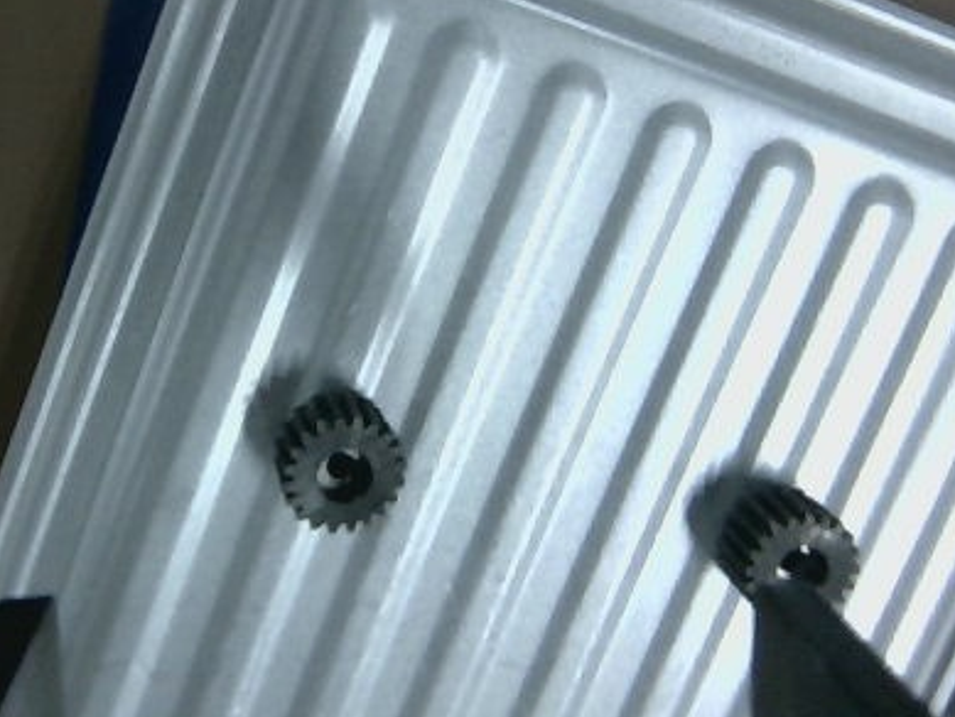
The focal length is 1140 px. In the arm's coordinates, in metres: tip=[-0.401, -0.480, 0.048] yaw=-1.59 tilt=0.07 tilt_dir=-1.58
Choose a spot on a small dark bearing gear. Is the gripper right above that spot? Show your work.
Small dark bearing gear: pixel (340, 450)
Spot straight below the gripper: (370, 523)
Offset right in the image ≈ -0.005 m
Offset up in the image ≈ 0.011 m
Image right, in the arm's axes = (cos(yaw), sin(yaw)) = (cos(-1.59), sin(-1.59)) = (-0.019, -1.000)
Image up, in the arm's axes = (-sin(yaw), cos(yaw)) = (1.000, -0.019)
Move = offset right × image right + offset up × image up = -0.005 × (-0.019, -1.000) + 0.011 × (1.000, -0.019) = (0.011, 0.005) m
Goal = tip + move = (-0.401, -0.480) + (0.011, 0.005) = (-0.390, -0.475) m
Distance to move = √(0.011² + 0.005²) = 0.012 m
Lined up (within 0.02 m)? 0.012 < 0.02, so yes
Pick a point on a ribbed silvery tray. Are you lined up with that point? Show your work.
Ribbed silvery tray: pixel (502, 151)
Spot straight below the gripper: (370, 523)
Offset right in the image ≈ 0.025 m
Offset up in the image ≈ 0.061 m
Image right, in the arm's axes = (cos(yaw), sin(yaw)) = (cos(-1.59), sin(-1.59)) = (-0.019, -1.000)
Image up, in the arm's axes = (-sin(yaw), cos(yaw)) = (1.000, -0.019)
Move = offset right × image right + offset up × image up = 0.025 × (-0.019, -1.000) + 0.061 × (1.000, -0.019) = (0.061, -0.026) m
Goal = tip + move = (-0.401, -0.480) + (0.061, -0.026) = (-0.340, -0.506) m
Distance to move = √(0.061² + (-0.026)²) = 0.066 m
Lined up (within 0.02 m)? 0.066 ≥ 0.02, so no
